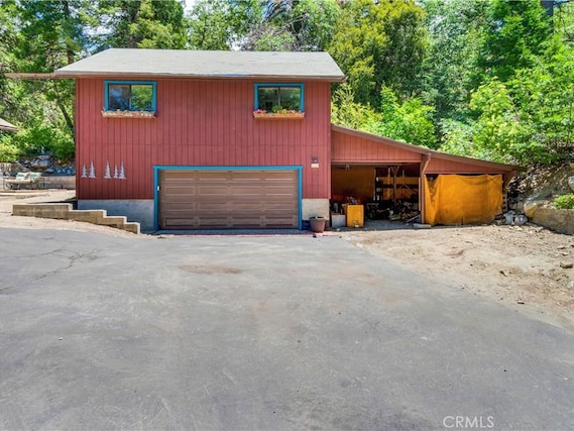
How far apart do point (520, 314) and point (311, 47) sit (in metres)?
26.8

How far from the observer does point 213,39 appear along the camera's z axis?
2568 cm

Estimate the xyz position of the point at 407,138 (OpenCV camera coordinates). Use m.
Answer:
(6.00, -3.83, 18.60)

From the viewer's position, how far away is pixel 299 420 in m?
2.15

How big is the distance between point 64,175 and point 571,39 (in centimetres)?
2663

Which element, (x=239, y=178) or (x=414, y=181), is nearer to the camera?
(x=239, y=178)

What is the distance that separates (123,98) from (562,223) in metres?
12.7

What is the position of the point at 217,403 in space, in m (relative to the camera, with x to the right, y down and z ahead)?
(-0.42, 1.14, 2.30)

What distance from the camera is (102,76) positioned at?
10.9 m

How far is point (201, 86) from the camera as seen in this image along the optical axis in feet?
37.5

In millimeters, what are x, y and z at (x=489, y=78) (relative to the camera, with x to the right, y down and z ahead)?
(9668, -6538, 17634)

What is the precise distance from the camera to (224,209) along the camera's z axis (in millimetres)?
11705

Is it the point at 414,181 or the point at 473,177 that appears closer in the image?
the point at 473,177

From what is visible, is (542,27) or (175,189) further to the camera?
(542,27)

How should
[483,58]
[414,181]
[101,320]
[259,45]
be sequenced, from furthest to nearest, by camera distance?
[259,45], [483,58], [414,181], [101,320]

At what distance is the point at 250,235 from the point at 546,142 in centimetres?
932

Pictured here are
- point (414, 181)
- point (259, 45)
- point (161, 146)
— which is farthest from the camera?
point (259, 45)

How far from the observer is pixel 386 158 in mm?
12014

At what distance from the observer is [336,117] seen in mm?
20451

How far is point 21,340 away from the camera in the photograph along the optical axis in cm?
310

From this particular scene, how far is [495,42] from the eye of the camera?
1963 centimetres

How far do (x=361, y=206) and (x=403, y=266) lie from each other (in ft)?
18.6

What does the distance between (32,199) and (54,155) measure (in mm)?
9002
